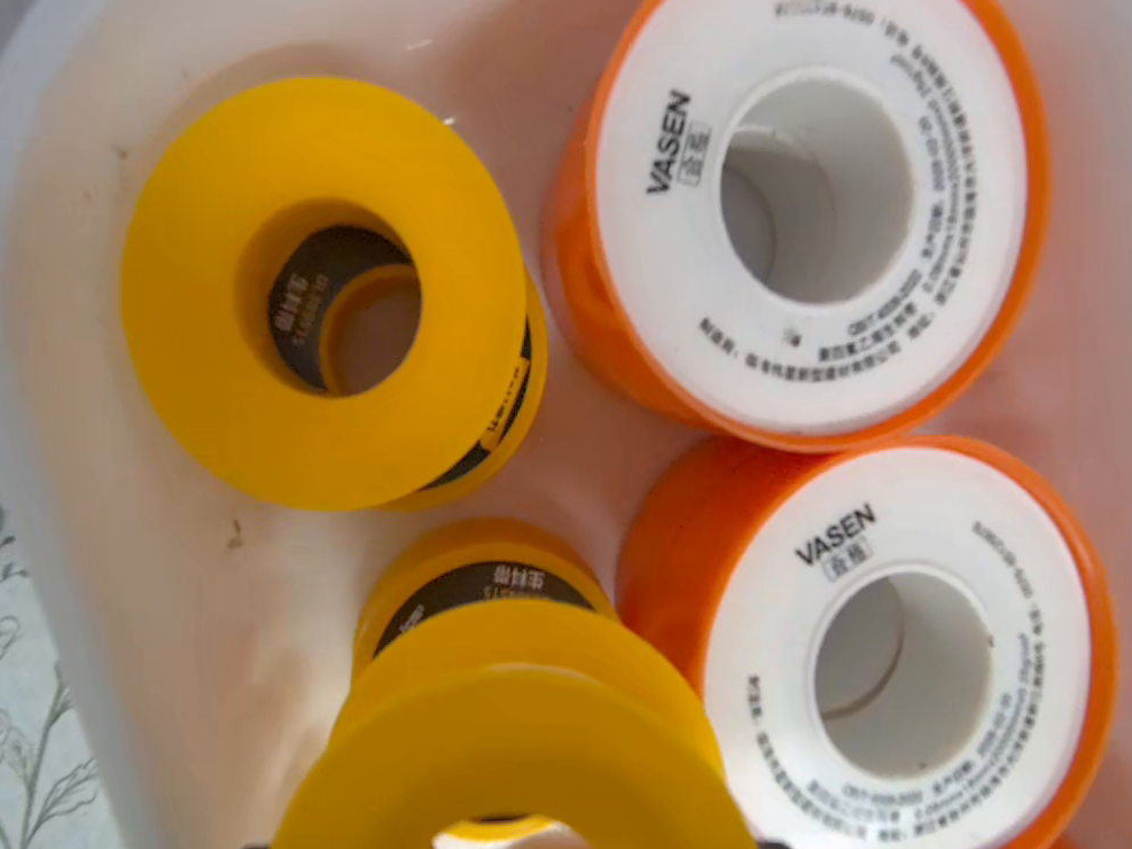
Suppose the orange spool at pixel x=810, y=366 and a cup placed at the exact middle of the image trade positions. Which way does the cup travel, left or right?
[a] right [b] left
[a] right
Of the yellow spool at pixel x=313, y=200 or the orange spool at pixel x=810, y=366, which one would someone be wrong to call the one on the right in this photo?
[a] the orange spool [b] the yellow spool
[b] the yellow spool
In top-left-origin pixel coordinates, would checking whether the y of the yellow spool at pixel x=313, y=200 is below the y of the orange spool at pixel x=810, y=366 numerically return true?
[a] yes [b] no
[a] yes
